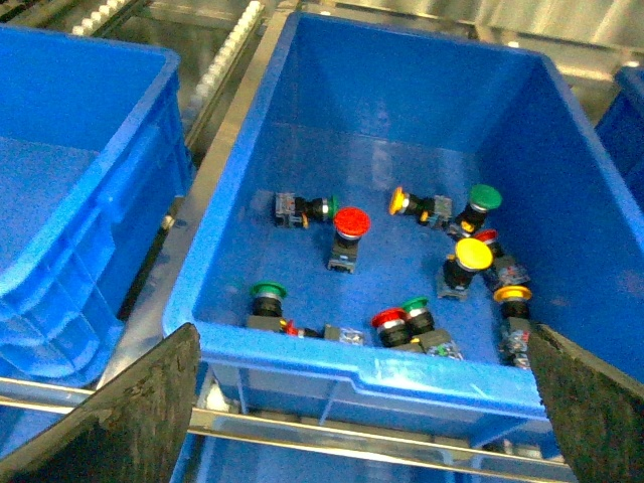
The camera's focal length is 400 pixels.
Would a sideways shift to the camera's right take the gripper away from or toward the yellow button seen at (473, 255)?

toward

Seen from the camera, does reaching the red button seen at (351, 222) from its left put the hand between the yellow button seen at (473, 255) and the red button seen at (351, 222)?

no

